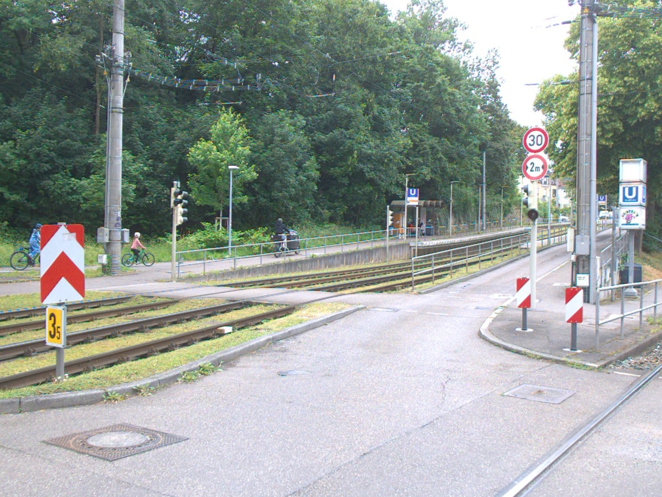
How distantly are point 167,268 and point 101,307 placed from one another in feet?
36.6

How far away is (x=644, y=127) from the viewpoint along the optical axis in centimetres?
3147

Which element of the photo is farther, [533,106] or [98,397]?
[533,106]

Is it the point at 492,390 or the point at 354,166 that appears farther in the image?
the point at 354,166

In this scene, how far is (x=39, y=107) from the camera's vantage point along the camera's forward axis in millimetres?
38239

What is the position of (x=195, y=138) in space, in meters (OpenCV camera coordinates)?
(-7.40, -5.70, 39.17)

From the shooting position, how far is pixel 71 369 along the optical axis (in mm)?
9215

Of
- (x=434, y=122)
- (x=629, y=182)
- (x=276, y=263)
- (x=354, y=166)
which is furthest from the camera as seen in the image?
(x=434, y=122)

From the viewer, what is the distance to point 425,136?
55.9 meters

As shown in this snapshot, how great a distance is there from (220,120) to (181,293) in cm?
1917

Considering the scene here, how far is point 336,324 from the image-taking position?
13.7m

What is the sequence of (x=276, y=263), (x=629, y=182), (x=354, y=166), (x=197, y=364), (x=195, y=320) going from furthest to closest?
(x=354, y=166) → (x=276, y=263) → (x=629, y=182) → (x=195, y=320) → (x=197, y=364)

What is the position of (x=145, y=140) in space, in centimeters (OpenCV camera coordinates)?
(-1043, -579, 4016)

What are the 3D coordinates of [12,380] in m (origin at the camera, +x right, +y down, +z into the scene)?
(-3.66, 1.44, 8.21)

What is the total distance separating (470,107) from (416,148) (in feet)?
22.6

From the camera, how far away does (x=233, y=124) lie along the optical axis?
37132 millimetres

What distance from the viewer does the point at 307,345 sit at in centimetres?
1086

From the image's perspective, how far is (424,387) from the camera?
8.06 m

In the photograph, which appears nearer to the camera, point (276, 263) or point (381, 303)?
point (381, 303)

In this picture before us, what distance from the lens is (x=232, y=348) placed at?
978 centimetres

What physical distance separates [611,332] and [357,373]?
6.40 metres

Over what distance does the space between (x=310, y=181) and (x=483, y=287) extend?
856 inches

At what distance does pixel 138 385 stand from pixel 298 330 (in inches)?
211
